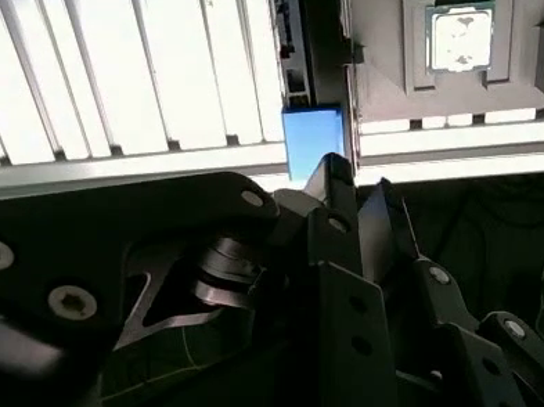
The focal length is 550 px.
Before the grasp: does the processor chip at (461, 29) fit within a 7 centimeters grip aperture?
=> Yep
Estimate the camera's range to the processor chip at (461, 29).
=> Around 30.1 centimeters
